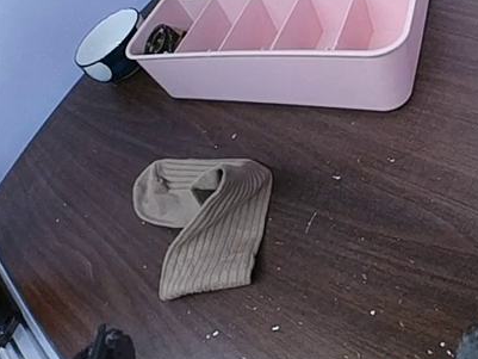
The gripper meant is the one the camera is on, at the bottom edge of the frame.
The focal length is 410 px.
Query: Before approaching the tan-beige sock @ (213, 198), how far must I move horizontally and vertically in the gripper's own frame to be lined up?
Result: 57 mm left / 72 mm down.
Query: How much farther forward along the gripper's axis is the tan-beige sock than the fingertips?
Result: 190 mm.
